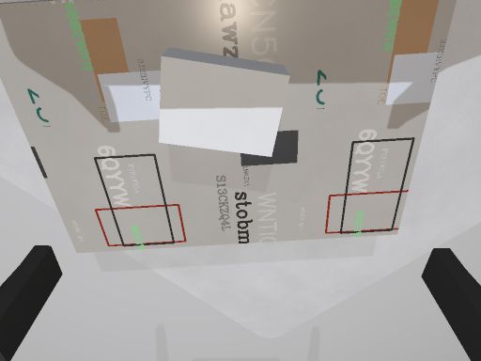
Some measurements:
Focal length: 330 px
Along the approach direction, how far is the block at (220, 102) past the fingertips, in meters?
Answer: 0.055 m.
Need the left-right offset of the book at (207, 196) wrt the fingertips. I need it in meters.
Answer: Left by 0.018 m.
Test item: indicate whether the spot at (203, 82) is located left or right of the gripper.
Answer: Left.
